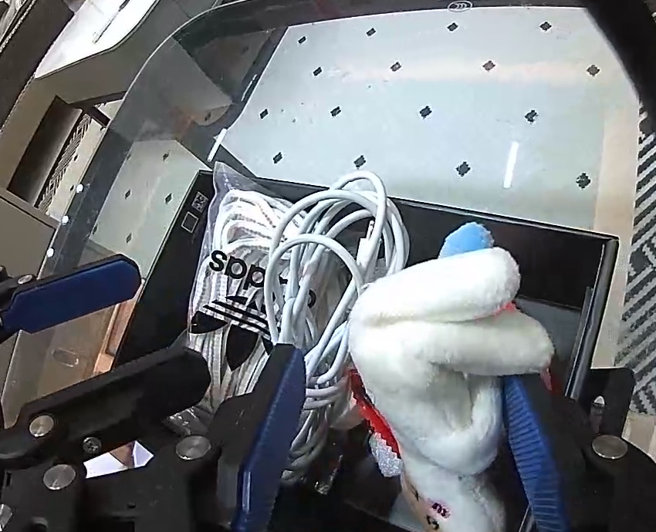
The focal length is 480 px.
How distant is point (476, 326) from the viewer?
104 millimetres

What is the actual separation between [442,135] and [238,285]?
67.0 centimetres

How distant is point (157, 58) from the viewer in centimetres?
47.4

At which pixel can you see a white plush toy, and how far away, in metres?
[447, 369], 0.102 metres

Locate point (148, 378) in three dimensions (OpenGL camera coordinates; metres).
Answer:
(-0.048, -0.030, -0.118)

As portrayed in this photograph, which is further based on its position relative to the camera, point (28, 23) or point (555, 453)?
point (28, 23)

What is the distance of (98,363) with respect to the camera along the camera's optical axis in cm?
31.1

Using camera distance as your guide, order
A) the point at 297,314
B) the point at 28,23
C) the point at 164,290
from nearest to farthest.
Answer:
the point at 297,314, the point at 164,290, the point at 28,23

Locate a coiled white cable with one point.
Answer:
(332,238)

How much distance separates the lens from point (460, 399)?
0.101 m

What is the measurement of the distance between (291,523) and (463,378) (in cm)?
8.8

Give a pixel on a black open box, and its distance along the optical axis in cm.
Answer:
(595, 309), 11.1 cm

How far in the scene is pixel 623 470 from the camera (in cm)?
6.4

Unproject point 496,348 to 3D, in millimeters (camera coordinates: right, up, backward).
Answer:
(38, -19, -102)

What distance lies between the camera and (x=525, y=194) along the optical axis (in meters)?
0.663

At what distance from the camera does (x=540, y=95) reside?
709 millimetres

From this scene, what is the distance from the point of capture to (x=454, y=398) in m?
0.100

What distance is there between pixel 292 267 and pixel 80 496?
11.0 cm

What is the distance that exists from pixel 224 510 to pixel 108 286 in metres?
0.134

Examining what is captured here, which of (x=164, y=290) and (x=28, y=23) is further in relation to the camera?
(x=28, y=23)
